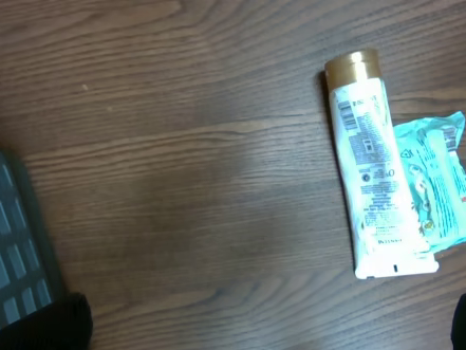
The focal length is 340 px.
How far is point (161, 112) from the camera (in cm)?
33.4
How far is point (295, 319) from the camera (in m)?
0.355
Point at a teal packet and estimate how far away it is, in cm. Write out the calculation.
Location: (448, 206)
Edges: (428, 118), (457, 243)
Apparent size = sqrt((457 - 428)**2 + (243 - 118)**2) = 128 px
Actual size ~ 12.3 cm
Distance from the camera = focal length * actual size / apparent size = 340 * 12.3 / 128 = 32.7 cm
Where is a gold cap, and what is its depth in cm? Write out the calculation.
Location: (352, 68)
Edges: (327, 76), (377, 60)
Apparent size = sqrt((377 - 327)**2 + (76 - 60)**2) = 52 px
Actual size ~ 4.5 cm
Distance from the camera = focal length * actual size / apparent size = 340 * 4.5 / 52 = 29.4 cm
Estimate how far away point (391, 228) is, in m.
0.315
